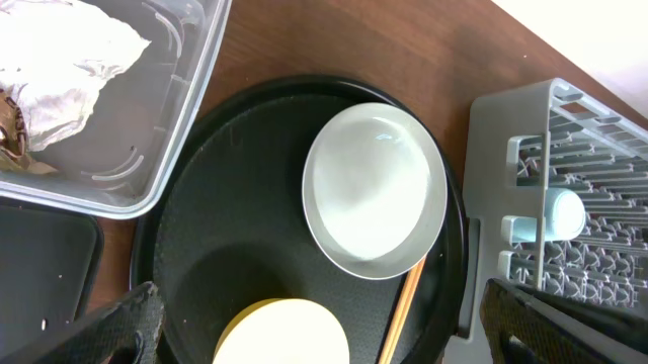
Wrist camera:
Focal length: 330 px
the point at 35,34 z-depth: 8 inches
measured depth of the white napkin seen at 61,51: 9 inches
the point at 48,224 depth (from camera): 9 inches
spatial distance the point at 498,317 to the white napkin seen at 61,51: 11 inches
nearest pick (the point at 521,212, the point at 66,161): the point at 66,161
